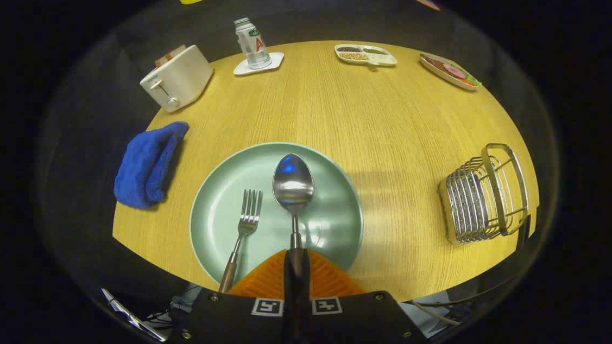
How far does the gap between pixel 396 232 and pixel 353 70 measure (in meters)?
0.396

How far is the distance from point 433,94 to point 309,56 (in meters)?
0.366

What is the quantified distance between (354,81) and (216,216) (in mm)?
379

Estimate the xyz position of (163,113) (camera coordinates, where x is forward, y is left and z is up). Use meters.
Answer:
(0.372, 0.434, 0.215)

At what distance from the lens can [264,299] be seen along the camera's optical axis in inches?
2.37

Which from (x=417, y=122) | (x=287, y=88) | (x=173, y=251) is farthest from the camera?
(x=287, y=88)

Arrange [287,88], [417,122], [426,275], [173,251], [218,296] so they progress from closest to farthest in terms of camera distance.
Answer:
1. [218,296]
2. [426,275]
3. [173,251]
4. [417,122]
5. [287,88]

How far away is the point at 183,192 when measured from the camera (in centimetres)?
22.9

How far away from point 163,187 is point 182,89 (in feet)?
0.879

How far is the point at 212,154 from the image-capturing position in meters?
0.260

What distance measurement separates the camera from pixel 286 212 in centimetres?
19.4

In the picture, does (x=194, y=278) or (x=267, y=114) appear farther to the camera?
(x=267, y=114)

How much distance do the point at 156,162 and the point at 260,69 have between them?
0.365 m

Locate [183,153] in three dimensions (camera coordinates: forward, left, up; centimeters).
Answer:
(27.4, 23.3, 4.4)

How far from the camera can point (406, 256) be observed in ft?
0.488

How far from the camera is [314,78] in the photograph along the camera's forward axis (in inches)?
13.31

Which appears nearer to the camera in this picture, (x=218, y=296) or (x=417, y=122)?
(x=218, y=296)

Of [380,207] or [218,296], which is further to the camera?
[380,207]

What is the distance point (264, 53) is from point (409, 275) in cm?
59.4

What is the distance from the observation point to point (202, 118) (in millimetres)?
323

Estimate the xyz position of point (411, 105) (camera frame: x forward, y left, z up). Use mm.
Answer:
(263, -201, 146)

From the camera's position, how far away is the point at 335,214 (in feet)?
0.596

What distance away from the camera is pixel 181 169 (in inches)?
9.98
